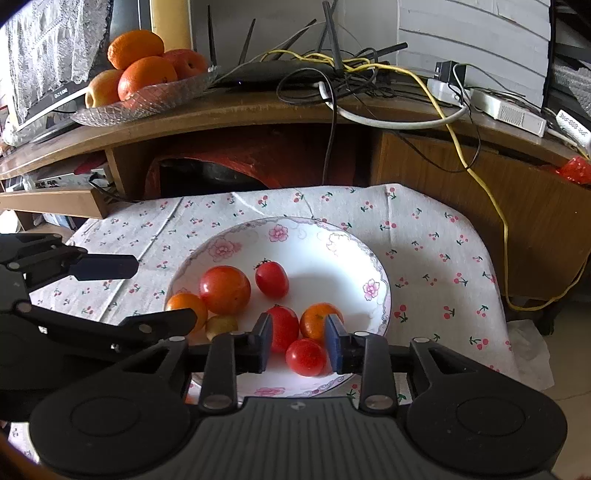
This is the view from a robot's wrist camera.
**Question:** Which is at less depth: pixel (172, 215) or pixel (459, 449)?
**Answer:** Pixel (459, 449).

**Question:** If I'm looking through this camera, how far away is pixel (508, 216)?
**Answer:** 29.0 cm.

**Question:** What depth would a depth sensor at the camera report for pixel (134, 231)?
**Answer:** 33.8 cm.

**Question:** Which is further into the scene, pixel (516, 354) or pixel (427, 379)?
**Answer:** Pixel (516, 354).

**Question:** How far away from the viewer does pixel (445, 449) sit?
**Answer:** 3.6 cm.

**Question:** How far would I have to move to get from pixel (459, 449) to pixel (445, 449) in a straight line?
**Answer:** 0.3 cm.

